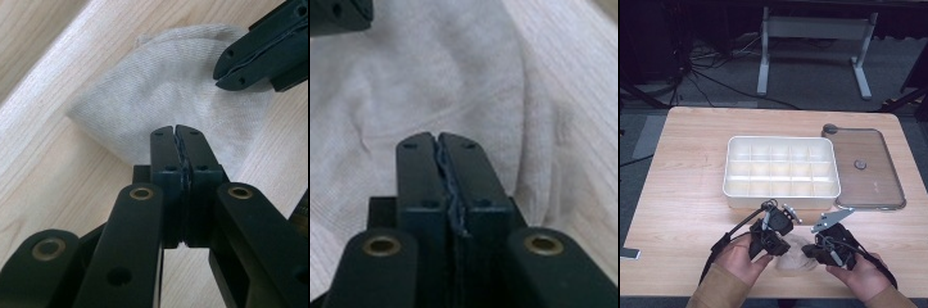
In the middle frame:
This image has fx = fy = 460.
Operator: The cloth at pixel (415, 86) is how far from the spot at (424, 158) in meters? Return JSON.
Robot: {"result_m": 0.068}
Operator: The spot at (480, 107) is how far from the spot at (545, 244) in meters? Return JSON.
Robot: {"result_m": 0.078}
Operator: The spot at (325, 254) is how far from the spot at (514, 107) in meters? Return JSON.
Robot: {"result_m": 0.075}
